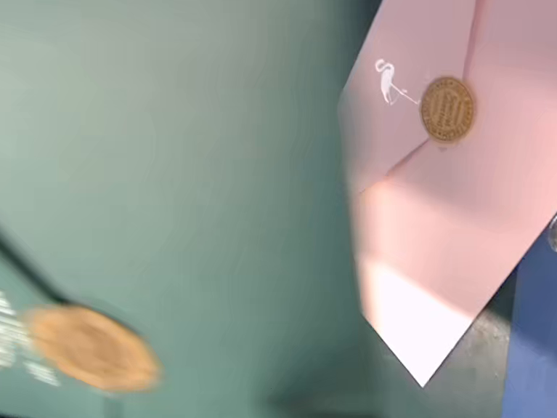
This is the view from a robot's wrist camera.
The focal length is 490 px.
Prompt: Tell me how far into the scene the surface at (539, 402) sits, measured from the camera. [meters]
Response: 0.192 m.

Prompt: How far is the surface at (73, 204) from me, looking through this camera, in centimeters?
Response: 8.5 cm.

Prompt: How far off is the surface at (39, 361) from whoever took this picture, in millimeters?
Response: 117 mm.

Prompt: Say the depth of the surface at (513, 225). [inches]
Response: 7.4 in.

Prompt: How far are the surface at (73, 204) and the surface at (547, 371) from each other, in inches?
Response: 7.3 in.

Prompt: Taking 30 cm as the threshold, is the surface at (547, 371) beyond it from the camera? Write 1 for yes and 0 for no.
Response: 0

